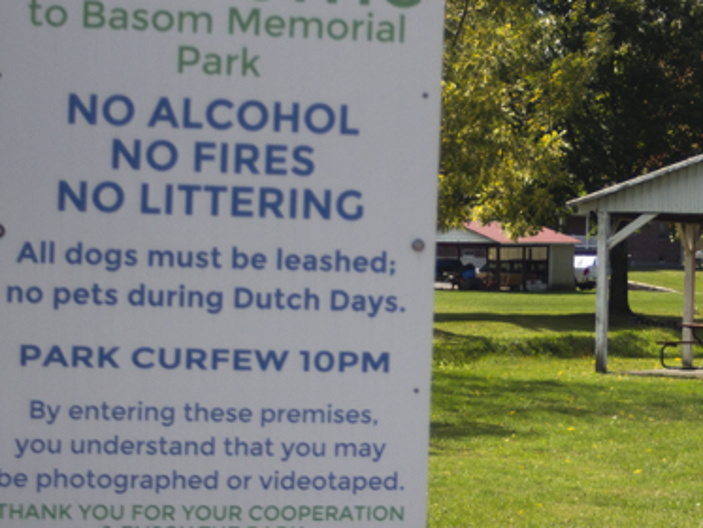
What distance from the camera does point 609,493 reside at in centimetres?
1094

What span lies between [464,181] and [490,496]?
1783cm

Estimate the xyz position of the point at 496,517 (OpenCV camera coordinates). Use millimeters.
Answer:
(1008, 1761, 9751)

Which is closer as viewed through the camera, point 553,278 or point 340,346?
point 340,346

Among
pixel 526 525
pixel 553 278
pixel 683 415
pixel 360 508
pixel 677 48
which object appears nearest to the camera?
pixel 360 508

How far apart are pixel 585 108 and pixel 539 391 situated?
909 inches

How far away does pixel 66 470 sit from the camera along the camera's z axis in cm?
319

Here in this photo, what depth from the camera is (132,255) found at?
320 centimetres

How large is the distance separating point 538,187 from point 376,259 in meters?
33.0

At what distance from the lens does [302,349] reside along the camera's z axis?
10.4 feet

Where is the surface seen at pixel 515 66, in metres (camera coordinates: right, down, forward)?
(3.36, -4.05, 28.62)

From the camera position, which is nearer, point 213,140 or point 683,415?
point 213,140

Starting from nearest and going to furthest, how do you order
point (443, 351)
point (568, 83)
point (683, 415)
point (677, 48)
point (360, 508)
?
point (360, 508) < point (683, 415) < point (443, 351) < point (568, 83) < point (677, 48)

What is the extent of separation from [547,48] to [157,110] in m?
38.3

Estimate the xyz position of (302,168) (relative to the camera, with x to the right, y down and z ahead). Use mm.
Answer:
(-107, -213, 3175)

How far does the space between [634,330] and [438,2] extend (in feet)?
109

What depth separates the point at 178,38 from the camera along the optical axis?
126 inches

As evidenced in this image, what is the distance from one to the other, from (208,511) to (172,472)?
12cm

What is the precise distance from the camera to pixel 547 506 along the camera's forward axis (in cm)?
1028

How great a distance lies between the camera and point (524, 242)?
65.6 meters

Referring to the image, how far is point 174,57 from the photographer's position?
10.5 ft

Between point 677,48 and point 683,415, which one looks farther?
point 677,48

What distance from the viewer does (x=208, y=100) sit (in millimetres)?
3202
